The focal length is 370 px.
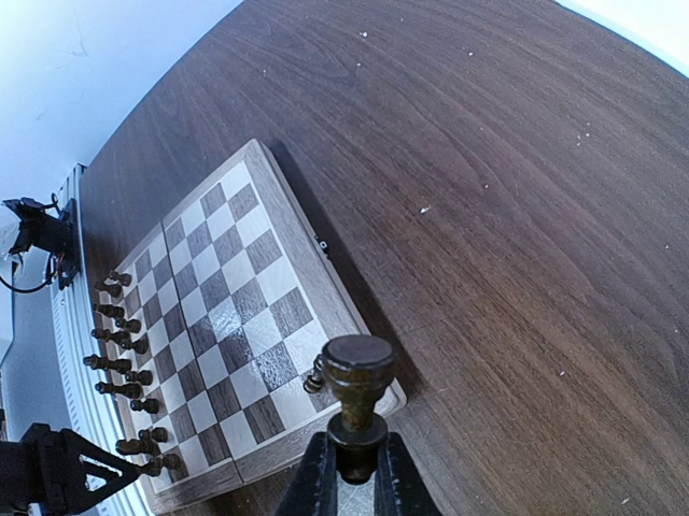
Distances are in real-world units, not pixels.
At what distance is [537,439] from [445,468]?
66mm

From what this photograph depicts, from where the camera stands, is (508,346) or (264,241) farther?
(264,241)

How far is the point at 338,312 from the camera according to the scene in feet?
0.841

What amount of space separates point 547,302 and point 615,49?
0.265 metres

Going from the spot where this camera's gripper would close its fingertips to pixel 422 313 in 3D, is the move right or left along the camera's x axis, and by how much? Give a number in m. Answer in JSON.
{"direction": "right", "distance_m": 0.050}

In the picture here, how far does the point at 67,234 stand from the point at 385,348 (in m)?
0.669

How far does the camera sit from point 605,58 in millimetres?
254

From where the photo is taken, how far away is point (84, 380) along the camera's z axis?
1.306 feet

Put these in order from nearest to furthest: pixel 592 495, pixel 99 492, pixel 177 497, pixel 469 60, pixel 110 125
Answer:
pixel 592 495 < pixel 99 492 < pixel 177 497 < pixel 469 60 < pixel 110 125

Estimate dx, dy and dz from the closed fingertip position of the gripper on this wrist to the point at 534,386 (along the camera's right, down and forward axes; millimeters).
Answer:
(120, 32, 117)

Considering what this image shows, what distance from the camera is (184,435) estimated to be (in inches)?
10.81

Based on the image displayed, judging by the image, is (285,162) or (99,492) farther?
(285,162)

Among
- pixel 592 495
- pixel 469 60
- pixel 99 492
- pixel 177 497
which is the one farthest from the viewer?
pixel 469 60

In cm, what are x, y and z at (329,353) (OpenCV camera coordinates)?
(-0.4, 2.1, 7.7)

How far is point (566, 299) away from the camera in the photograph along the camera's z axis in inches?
8.60

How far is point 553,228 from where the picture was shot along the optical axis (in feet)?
0.775

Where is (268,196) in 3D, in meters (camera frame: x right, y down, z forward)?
(-0.073, -0.053, 0.319)

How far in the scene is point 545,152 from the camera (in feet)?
0.836

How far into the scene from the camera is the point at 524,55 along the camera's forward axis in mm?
289

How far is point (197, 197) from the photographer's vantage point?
0.360 metres

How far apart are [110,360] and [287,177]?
0.267 meters

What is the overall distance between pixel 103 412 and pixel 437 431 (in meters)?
0.408

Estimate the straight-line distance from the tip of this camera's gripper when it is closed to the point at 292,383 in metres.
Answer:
0.171

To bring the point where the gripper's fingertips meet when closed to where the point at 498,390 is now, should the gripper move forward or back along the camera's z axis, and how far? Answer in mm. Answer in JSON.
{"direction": "forward", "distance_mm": 126}

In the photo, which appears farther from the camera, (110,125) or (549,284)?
(110,125)

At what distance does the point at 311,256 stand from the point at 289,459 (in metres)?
0.155

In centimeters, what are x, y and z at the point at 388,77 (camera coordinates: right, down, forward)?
(3.9, -18.1, 34.3)
